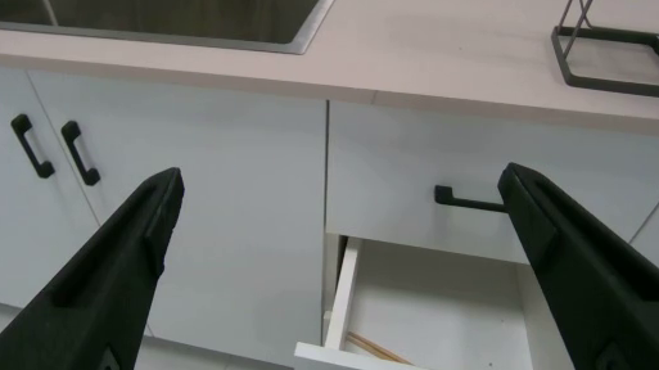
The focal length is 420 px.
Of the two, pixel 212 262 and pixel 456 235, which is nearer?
pixel 456 235

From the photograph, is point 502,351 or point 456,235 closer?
point 456,235

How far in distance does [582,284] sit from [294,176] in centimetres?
46.4

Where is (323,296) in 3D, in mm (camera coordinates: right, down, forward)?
(-12, 186, 695)

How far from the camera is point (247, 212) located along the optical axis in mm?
605

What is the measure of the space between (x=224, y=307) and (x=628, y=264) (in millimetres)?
757

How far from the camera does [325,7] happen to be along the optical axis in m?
0.647

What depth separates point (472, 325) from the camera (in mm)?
691

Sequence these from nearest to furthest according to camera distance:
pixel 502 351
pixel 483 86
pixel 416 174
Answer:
pixel 483 86 < pixel 416 174 < pixel 502 351

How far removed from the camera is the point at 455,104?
1.412 ft

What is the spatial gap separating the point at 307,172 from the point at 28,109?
0.392 meters

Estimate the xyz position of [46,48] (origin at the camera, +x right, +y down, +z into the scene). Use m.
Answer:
(-0.345, -0.167, 0.507)

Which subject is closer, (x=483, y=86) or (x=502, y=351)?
(x=483, y=86)

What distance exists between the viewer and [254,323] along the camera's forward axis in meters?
0.785

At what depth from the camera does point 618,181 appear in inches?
18.65

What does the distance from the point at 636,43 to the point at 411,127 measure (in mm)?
317

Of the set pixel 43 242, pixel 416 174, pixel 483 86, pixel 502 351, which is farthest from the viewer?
pixel 43 242

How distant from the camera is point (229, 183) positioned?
57.5 centimetres

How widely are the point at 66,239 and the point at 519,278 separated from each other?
814 mm

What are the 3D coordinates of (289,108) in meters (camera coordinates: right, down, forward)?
(-0.046, -0.087, 0.485)

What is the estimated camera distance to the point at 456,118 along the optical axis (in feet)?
1.501

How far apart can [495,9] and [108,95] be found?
22.30 inches

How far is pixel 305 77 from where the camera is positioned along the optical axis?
1.491ft
